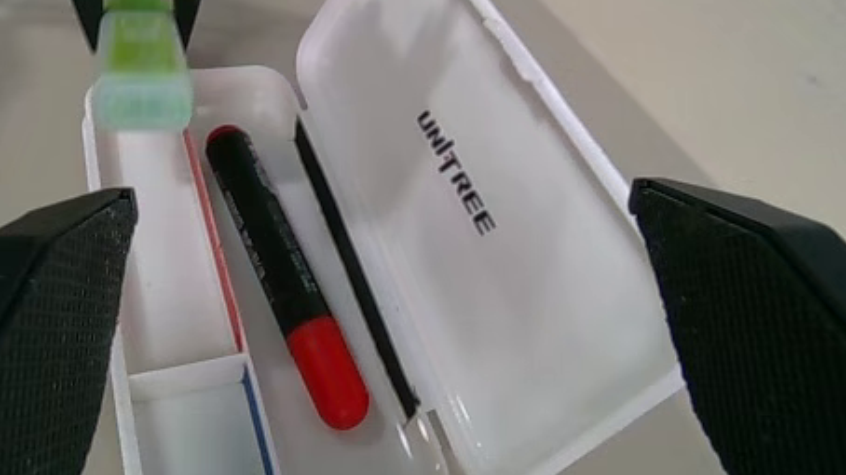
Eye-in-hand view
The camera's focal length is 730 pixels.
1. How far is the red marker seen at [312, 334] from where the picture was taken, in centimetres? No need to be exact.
24
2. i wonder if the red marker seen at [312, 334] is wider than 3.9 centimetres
nope
